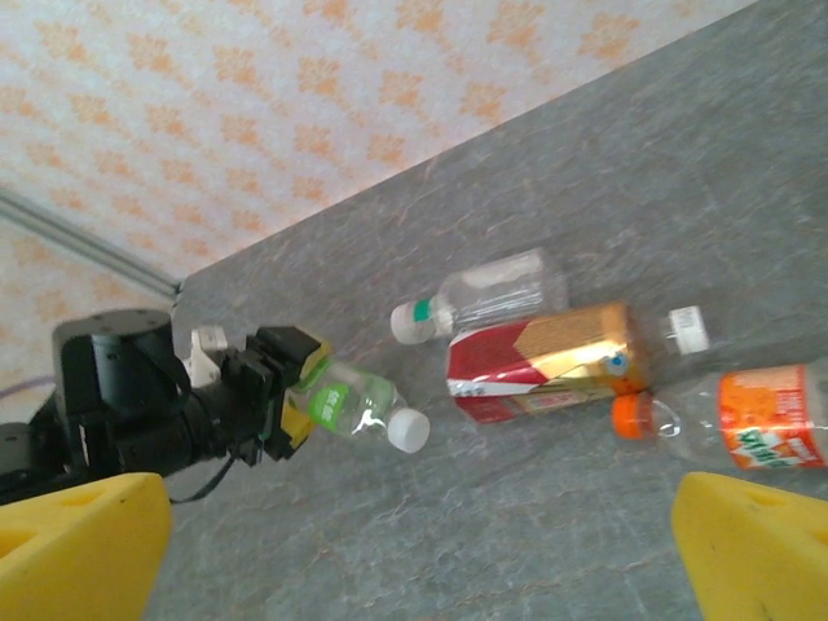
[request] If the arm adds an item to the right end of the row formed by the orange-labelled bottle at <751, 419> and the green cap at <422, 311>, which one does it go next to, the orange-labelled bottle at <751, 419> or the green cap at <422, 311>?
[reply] The orange-labelled bottle
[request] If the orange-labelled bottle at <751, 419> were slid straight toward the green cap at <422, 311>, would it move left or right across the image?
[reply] Left
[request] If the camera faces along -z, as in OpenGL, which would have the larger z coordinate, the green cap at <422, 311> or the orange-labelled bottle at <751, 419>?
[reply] The orange-labelled bottle
